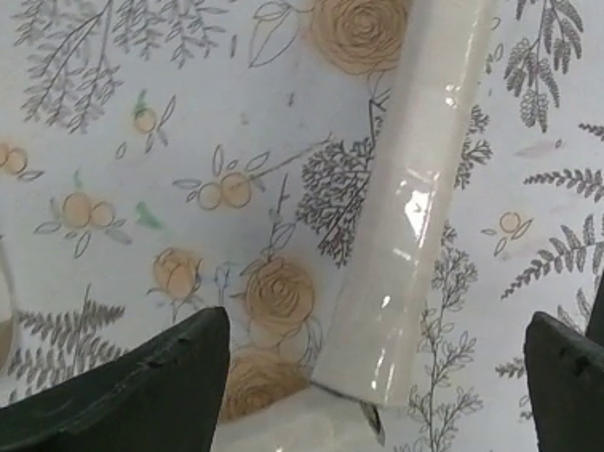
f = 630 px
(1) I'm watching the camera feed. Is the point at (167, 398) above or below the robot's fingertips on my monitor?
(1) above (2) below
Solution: 2
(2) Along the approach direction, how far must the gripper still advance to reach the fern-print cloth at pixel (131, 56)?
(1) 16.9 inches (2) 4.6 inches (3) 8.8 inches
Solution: 2
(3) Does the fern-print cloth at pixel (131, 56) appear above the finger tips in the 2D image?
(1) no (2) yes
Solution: 2
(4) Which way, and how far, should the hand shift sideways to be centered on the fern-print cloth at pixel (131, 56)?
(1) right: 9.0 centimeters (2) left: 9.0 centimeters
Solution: 2
